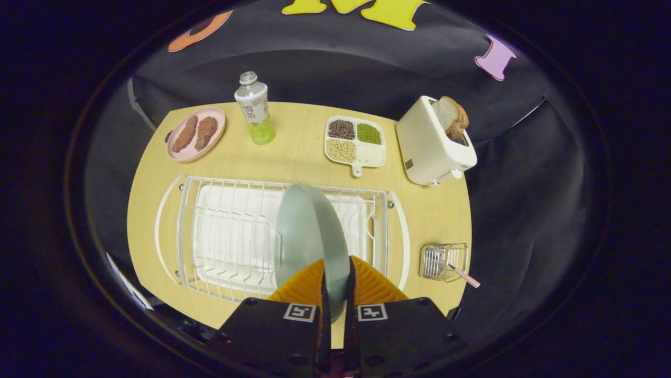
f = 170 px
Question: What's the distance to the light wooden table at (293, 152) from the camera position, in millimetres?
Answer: 400 mm

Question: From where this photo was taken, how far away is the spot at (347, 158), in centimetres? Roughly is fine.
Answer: 41 cm

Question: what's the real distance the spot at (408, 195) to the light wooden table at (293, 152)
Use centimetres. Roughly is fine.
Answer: 33 cm

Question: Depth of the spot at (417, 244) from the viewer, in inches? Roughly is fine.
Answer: 16 in

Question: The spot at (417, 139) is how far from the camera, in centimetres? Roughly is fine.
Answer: 38 cm

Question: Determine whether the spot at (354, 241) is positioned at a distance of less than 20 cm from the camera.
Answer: no

